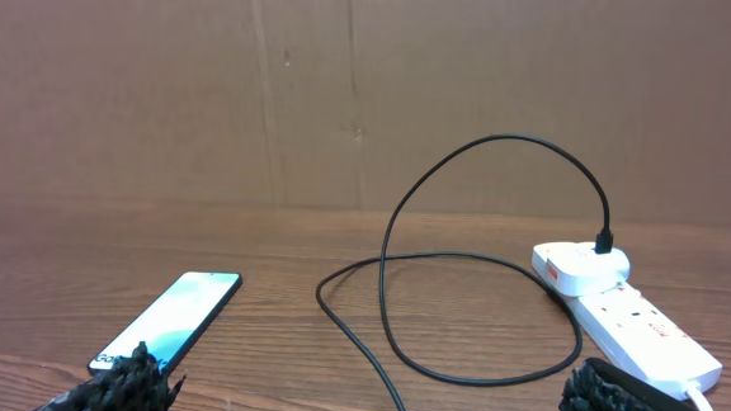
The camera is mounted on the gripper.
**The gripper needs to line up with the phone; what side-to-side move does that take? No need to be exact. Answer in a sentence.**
In the left-right direction, the phone is displaced from the claw by 20 cm left.

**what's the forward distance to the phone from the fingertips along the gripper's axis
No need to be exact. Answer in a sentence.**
Measured along the approach axis, the fingertips are short of the phone by 25 cm.

